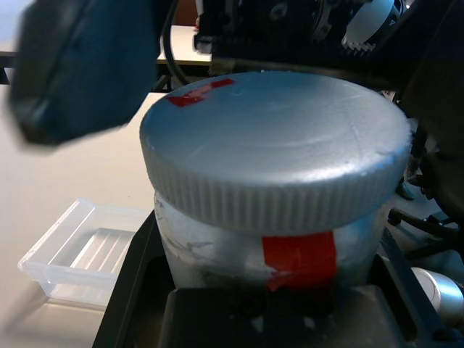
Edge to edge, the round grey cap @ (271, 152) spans 5.7 centimeters.
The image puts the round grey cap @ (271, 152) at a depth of 5.8 centimeters.
